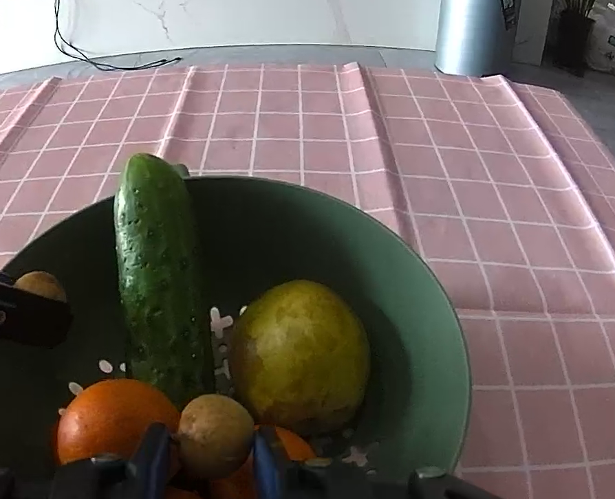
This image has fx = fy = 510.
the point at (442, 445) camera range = 15.9 cm
